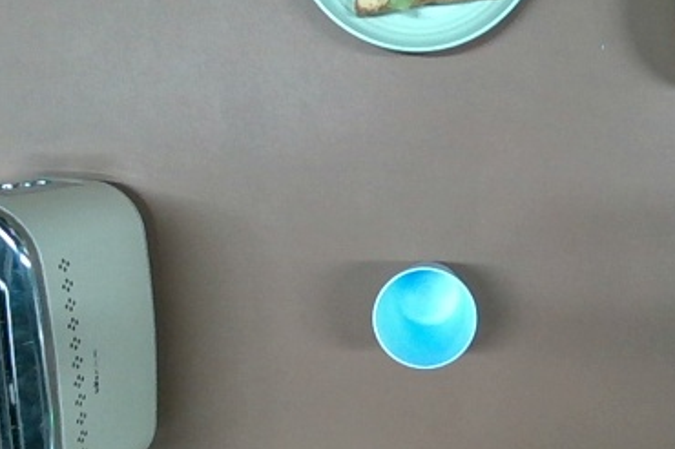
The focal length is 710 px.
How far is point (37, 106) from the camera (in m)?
0.584
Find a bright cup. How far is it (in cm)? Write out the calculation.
Location: (425, 311)
Opposite edges: (388, 354), (460, 281)
Span in pixels = √((460 − 388)² + (354 − 281)²) = 103 px
True span ≈ 8.6 cm
Distance from the camera = focal length × true span / span in pixels = 710 × 8.6 / 103 = 59.3 cm
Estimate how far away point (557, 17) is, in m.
0.561
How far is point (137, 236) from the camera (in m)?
0.572
